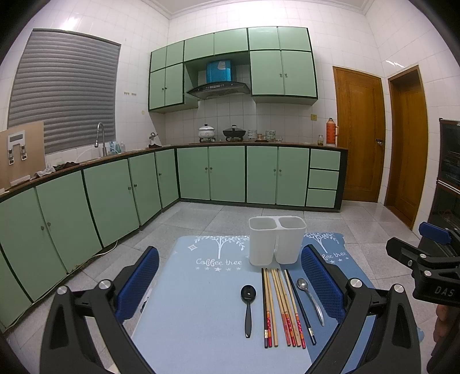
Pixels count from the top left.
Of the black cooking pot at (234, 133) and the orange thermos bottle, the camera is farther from the black cooking pot.
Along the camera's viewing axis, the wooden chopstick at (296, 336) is 0.239 meters out.
